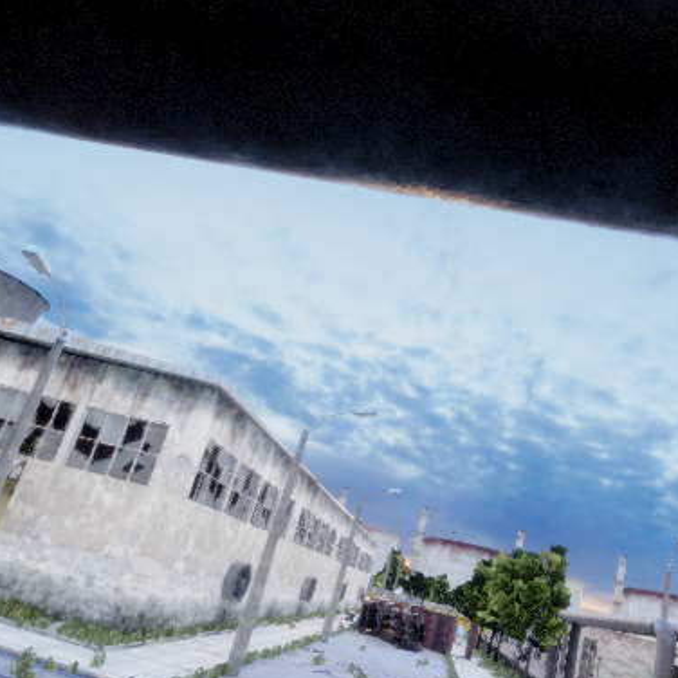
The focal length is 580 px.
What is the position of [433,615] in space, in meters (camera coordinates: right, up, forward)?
(8.38, -24.54, 47.48)

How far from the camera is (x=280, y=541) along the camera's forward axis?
3648 centimetres

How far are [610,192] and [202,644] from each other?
1039 inches

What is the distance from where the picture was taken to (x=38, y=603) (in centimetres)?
2135

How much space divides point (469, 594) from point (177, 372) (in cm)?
5018

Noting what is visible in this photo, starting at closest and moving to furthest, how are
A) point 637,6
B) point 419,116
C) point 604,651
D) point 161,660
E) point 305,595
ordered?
point 637,6, point 419,116, point 161,660, point 604,651, point 305,595

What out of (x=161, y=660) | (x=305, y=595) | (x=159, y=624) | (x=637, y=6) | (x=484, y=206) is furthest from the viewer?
(x=305, y=595)

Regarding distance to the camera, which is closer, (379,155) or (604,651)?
(379,155)

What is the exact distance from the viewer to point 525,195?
1.17 m

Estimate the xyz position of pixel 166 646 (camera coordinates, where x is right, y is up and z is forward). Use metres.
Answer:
(-6.41, -11.63, 21.04)

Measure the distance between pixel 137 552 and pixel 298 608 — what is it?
27.2 m

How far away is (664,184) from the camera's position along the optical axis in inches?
40.6

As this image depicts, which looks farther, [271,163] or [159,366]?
[159,366]

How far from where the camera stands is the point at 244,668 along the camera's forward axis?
20.4m

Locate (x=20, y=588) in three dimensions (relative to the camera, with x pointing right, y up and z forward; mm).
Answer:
(-11736, -9437, 21695)

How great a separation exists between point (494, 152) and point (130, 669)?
19.4 metres

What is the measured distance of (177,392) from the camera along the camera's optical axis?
24.2 m

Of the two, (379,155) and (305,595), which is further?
(305,595)

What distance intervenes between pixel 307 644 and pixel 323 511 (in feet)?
54.5

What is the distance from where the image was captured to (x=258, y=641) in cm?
2784

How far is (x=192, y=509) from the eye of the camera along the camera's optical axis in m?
23.7

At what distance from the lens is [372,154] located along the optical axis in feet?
3.94

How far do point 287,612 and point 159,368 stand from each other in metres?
26.2
